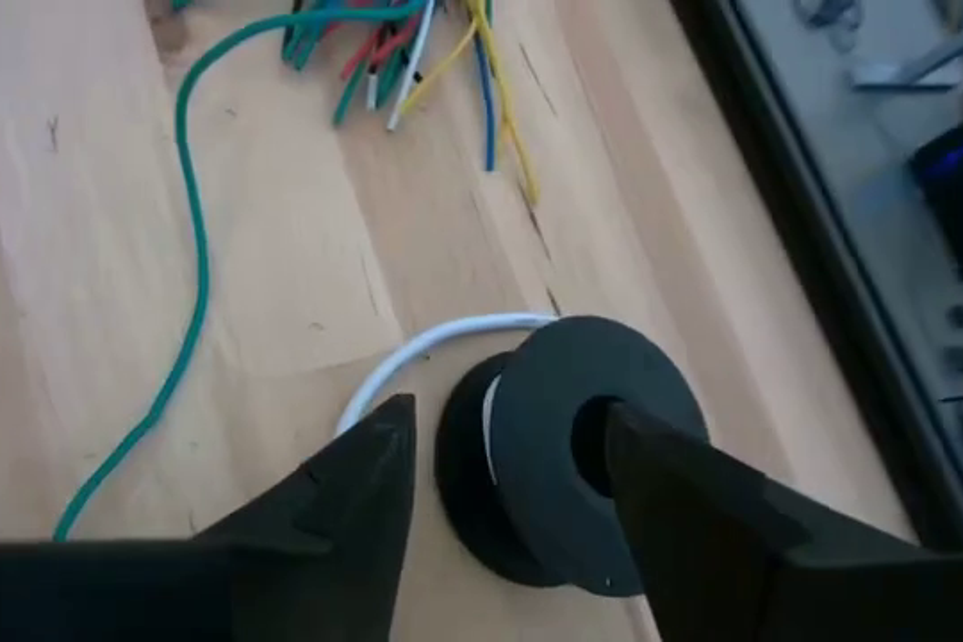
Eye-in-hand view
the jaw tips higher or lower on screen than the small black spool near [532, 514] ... Higher.
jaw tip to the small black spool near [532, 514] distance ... 1.2 inches.
